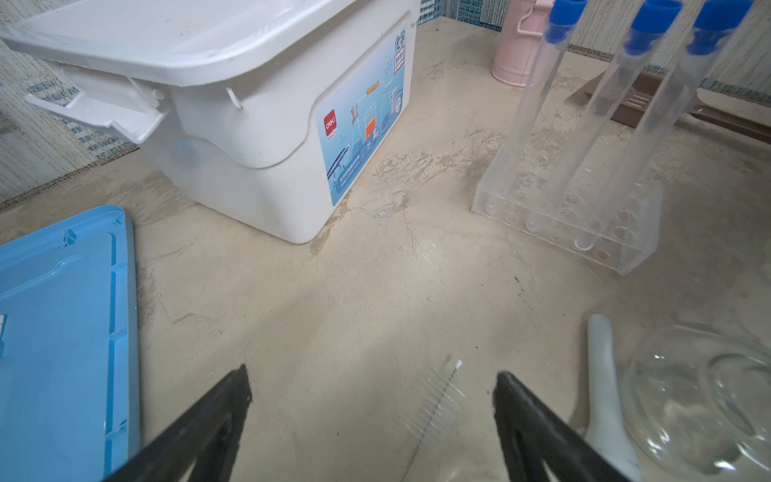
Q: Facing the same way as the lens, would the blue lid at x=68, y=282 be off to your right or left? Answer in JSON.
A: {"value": "left"}
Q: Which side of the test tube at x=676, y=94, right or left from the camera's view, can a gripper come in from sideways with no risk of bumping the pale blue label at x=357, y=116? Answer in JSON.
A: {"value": "right"}
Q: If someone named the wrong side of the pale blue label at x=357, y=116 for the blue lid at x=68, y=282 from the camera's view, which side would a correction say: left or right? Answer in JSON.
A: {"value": "left"}
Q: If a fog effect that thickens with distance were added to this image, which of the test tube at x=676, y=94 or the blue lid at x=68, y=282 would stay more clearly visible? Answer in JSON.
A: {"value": "the test tube"}
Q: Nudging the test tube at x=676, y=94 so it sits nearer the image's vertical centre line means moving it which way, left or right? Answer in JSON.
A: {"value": "left"}
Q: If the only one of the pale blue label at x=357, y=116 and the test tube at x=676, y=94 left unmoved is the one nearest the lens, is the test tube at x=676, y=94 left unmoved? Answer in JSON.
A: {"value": "yes"}
